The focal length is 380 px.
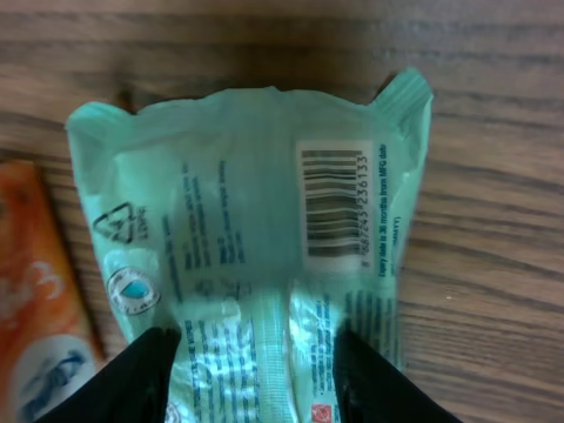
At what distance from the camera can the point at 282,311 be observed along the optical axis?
87mm

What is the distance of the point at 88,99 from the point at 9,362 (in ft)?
0.229

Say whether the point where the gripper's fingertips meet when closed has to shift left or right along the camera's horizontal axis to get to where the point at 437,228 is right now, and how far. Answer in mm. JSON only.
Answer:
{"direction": "right", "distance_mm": 48}

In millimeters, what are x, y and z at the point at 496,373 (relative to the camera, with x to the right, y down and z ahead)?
(64, 48, 118)

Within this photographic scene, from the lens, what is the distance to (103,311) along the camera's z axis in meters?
0.121

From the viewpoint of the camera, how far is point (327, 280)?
84 millimetres

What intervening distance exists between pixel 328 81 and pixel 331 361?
6.6cm

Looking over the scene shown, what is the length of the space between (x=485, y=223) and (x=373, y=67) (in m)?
0.050

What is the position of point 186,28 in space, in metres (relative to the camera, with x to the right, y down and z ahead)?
(-0.023, -0.044, 0.089)

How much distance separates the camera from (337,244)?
81 mm

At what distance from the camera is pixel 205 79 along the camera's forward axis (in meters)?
0.093

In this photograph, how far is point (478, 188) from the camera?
0.323ft

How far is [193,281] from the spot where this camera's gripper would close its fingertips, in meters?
0.025

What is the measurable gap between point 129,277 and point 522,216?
0.097m

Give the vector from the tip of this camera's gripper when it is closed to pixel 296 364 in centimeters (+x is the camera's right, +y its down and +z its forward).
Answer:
(1.0, 0.2, -0.4)

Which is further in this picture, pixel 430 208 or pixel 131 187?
pixel 430 208

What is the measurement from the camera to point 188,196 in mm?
78

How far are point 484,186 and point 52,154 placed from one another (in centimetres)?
11.5

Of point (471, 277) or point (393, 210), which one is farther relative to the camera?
point (471, 277)

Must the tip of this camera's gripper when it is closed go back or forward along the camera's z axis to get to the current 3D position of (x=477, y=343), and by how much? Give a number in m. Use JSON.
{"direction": "forward", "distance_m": 0.020}

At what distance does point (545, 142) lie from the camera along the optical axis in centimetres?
9.4

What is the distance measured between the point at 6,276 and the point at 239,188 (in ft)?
0.213

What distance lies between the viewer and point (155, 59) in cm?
9.2

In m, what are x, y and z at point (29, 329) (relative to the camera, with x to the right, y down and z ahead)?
(-0.068, 0.032, 0.098)
